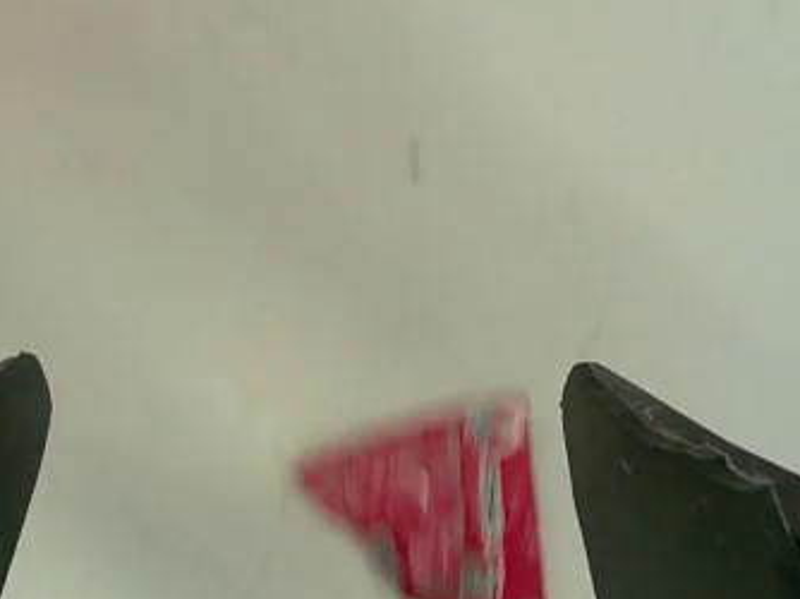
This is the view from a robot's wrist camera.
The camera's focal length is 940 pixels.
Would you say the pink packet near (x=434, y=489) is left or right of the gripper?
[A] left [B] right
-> [B]
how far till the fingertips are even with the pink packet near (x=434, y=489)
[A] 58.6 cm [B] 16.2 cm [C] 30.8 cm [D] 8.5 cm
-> [D]
